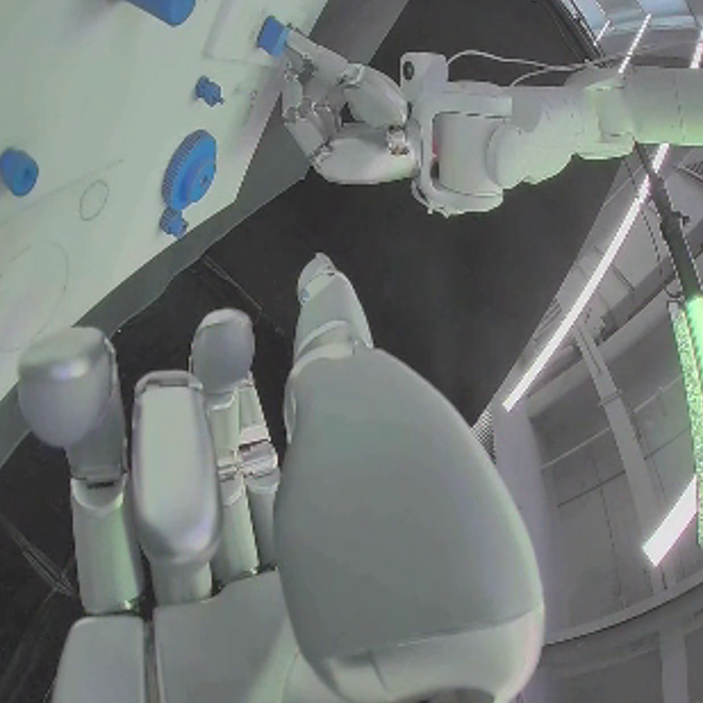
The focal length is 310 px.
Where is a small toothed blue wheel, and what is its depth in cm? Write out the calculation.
Location: (192, 169)
Opposite edges: (172, 208), (209, 135)
Size in pixels = √((209 − 172)² + (208 − 135)²) = 82 px
Physical size ≈ 5.9 cm
Distance from the camera = focal length × physical size / size in pixels = 310 × 5.9 / 82 = 22.3 cm
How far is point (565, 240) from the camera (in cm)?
76.1
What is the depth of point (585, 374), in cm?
206.1
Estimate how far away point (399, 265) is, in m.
0.94
